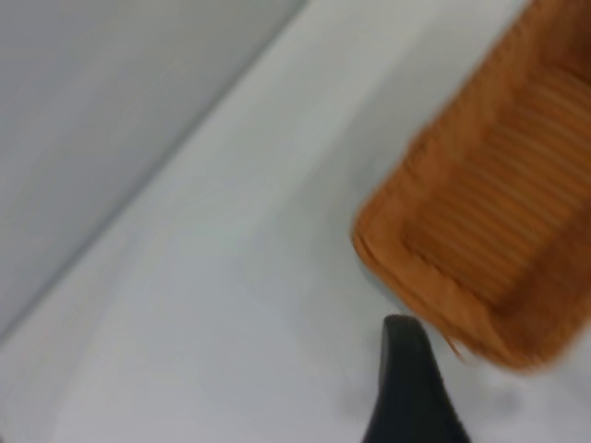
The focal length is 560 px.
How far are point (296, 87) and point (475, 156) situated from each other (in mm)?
202

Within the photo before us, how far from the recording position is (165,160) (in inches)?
24.12

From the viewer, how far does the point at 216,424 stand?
1.760 feet

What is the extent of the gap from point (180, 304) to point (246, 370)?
3.76 inches

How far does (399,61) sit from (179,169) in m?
0.255

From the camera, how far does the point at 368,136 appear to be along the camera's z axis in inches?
22.23

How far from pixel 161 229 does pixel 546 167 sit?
0.377 meters

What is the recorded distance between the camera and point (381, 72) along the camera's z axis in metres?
0.580

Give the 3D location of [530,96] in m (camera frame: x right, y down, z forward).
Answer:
(0.203, -0.117, 0.506)

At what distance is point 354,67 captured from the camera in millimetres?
587

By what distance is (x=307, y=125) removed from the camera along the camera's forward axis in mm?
584

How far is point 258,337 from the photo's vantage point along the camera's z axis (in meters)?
0.545

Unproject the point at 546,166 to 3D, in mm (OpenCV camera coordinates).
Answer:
(211, -54, 494)

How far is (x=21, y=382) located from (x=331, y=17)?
50.5cm

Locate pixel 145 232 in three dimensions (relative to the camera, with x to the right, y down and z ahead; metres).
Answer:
(-0.165, 0.004, 0.599)

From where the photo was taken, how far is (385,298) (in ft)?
1.717

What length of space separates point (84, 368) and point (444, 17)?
1.677 ft

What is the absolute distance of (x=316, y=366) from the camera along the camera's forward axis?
52.5cm
